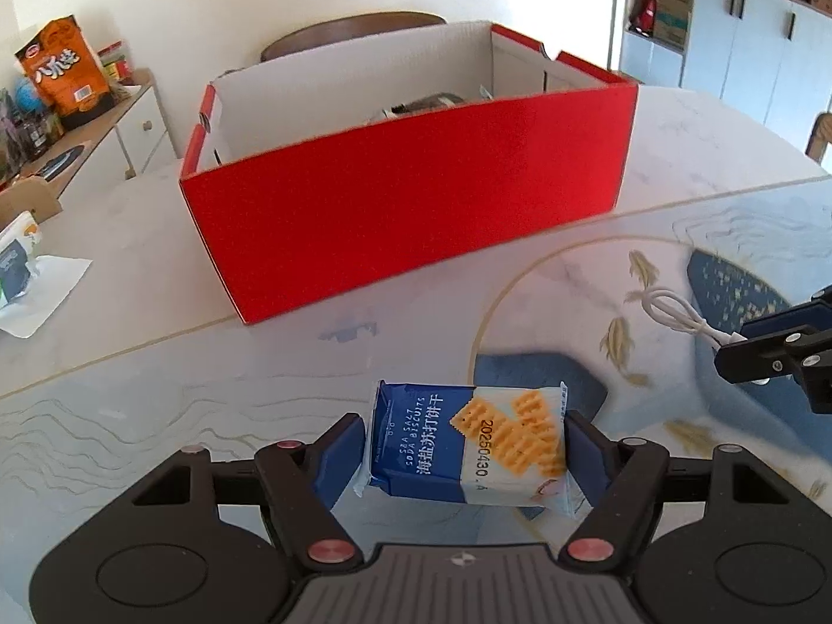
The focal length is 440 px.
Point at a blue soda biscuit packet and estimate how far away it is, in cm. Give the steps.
Position in the image: (481, 444)
Edges: (463, 502), (475, 387)
Size in pixels = √((475 − 463)² + (502 − 387)²) = 116 px
Physical size ≈ 3.9 cm
Depth = focal length × physical size ÷ size in pixels = 440 × 3.9 ÷ 116 = 14.8 cm
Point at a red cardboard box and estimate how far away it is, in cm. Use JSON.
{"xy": [311, 203], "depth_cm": 21.3}
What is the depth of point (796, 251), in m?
0.297
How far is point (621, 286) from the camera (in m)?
0.270
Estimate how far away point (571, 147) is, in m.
0.257
